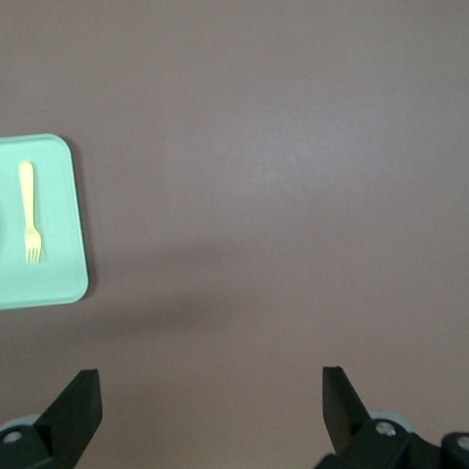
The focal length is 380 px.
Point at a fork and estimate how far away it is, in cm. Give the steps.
Location: (26, 173)
Opposite edges: (26, 161), (34, 262)
Span in pixels = √((34 − 26)² + (262 − 161)²) = 101 px
Real span ≈ 16.0 cm
Distance = focal length × real span / span in pixels = 380 × 16.0 / 101 = 60.2 cm
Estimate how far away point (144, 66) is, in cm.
57.3
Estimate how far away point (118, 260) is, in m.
0.604
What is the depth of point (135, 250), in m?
0.603
